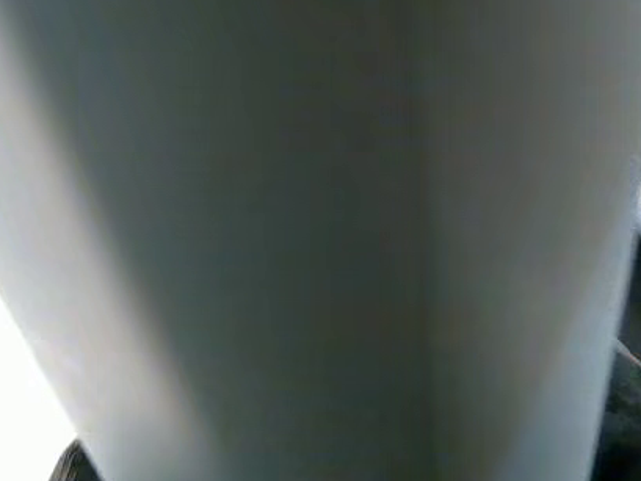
What is the depth value of the surface at (279,439) (cm)?

5.7 centimetres.

From where this photo was taken, how far away is the surface at (249,420) (cm)?

5.6 centimetres.

Out of the surface at (10,10) and the surface at (585,2), which is closer in?

The surface at (10,10).

Tell me the distance from the viewpoint to the surface at (181,390). Answer in cm.

5.7 centimetres.

Give me the depth of the surface at (373,245). Answer in cm.

5.0 centimetres.

How long would a straight line from the surface at (181,390) to the surface at (585,2) be (cm)?

5.7 centimetres.

How far away does the surface at (588,24) sit from the point where this was shot (cm)?

7.4 centimetres.

If I drew a straight line from the surface at (249,420) to the surface at (10,10), how long would it be (cm)?

3.9 centimetres.

